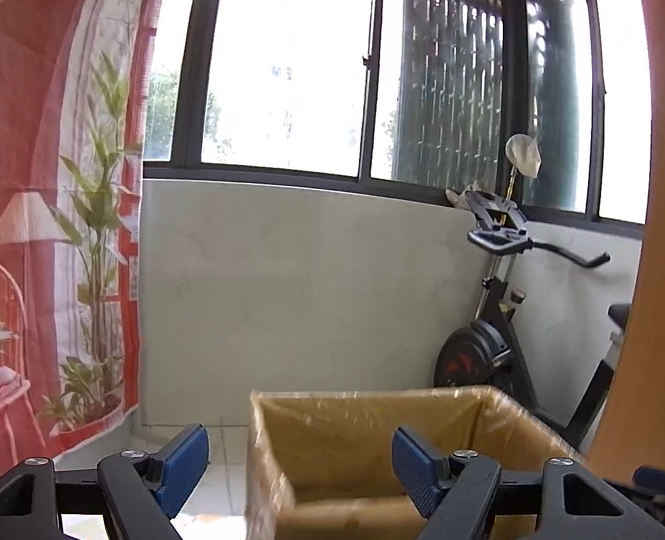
Please tell me the depth of pixel (601, 282) as seen from the camera.
Answer: 1.35 m
Please tell me the depth of pixel (286, 187) as seen from the camera.
Answer: 1.71 m
Tell me how far into the scene pixel (632, 335) sits, measured from the camera.
Answer: 0.64 m
How far does pixel (298, 43) lie from the point of view of this shot?
Answer: 1.79 m
Checking: how far is pixel (298, 43) from pixel (632, 335)?
Answer: 1.74 m
